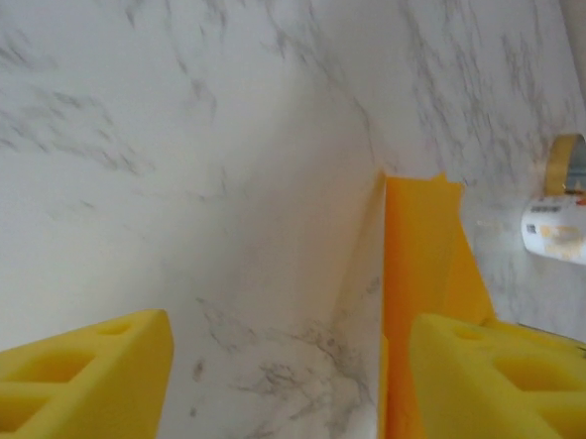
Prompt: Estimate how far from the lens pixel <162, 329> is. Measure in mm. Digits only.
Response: 88

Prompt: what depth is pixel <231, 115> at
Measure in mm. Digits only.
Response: 150

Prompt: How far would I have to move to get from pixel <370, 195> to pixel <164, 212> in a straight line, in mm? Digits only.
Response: 123

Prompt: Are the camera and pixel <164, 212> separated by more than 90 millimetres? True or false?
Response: True.

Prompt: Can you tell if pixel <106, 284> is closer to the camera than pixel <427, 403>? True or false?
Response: False.

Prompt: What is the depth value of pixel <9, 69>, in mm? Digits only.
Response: 100

